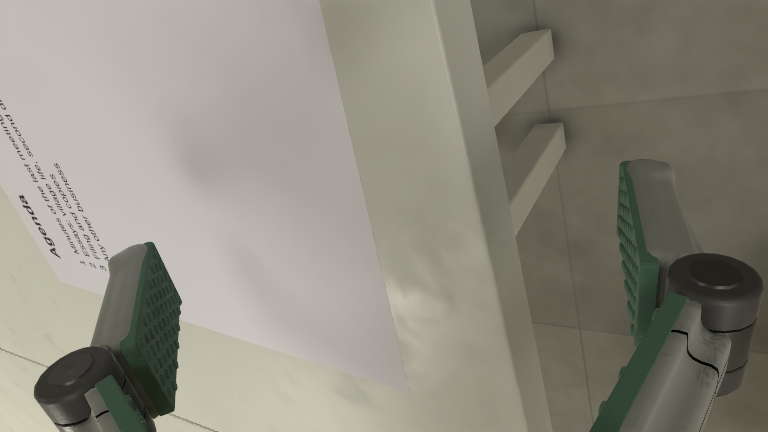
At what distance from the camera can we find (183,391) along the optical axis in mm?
375

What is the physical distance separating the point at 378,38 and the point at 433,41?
0.057ft

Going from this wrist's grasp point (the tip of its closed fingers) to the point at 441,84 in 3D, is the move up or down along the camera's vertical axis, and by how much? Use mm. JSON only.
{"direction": "up", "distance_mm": 43}

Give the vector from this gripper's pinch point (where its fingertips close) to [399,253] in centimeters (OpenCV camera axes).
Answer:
(0.5, 0.8, 3.1)

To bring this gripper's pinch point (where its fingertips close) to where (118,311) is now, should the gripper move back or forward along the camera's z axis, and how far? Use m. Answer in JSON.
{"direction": "back", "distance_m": 0.032}

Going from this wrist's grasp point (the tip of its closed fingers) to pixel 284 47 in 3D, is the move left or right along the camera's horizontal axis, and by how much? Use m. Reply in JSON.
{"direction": "left", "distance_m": 0.033}

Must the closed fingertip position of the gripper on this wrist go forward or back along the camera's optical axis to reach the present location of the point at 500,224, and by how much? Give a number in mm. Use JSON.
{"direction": "forward", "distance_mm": 19}

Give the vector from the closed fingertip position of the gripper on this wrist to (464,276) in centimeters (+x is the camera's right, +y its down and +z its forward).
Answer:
(2.8, 1.5, 2.1)

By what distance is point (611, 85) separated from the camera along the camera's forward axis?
834mm

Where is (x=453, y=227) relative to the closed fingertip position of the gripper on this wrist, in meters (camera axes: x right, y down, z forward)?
(0.023, -0.002, 0.012)

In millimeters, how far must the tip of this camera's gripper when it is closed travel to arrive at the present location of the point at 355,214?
34

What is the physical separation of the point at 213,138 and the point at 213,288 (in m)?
0.097

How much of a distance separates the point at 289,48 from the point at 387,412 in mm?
175

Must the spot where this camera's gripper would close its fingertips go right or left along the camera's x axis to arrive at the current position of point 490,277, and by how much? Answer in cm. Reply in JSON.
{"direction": "right", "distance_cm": 3.6}

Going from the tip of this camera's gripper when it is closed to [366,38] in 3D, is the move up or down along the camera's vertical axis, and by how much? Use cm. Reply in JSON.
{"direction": "up", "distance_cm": 5.8}

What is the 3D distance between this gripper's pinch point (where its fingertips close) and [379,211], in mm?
26

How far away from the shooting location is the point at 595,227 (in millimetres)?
978

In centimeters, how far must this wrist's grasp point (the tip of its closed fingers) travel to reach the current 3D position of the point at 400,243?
2.9

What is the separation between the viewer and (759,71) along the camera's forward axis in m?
0.728

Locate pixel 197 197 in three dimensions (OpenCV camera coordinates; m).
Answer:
(-0.086, -0.008, 0.236)
